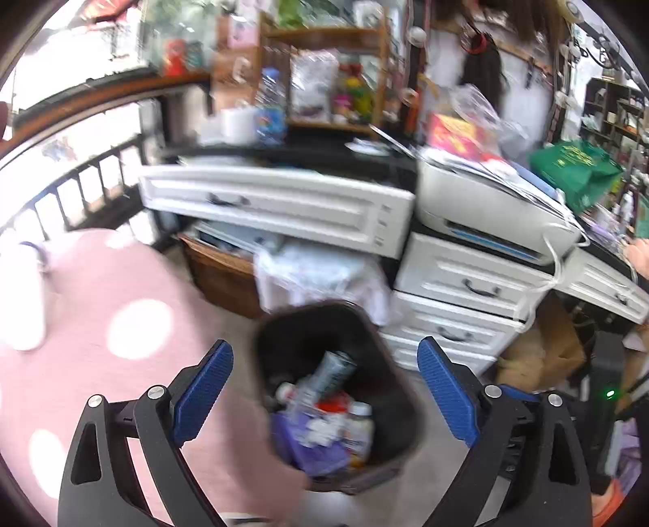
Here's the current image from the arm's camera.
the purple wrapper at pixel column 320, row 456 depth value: 15 inches
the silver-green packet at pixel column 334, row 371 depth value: 18 inches
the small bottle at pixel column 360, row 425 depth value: 16 inches
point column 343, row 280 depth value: 24 inches
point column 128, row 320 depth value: 7 inches
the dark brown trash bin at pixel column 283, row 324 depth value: 17 inches
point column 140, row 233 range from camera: 49 inches
